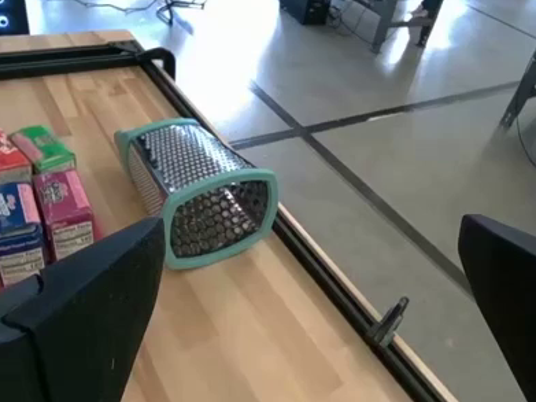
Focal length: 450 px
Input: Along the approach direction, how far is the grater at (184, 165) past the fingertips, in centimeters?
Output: 39.5 cm
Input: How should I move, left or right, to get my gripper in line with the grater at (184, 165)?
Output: left
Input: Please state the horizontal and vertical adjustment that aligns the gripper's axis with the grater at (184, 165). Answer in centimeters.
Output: left 12.6 cm, down 13.2 cm
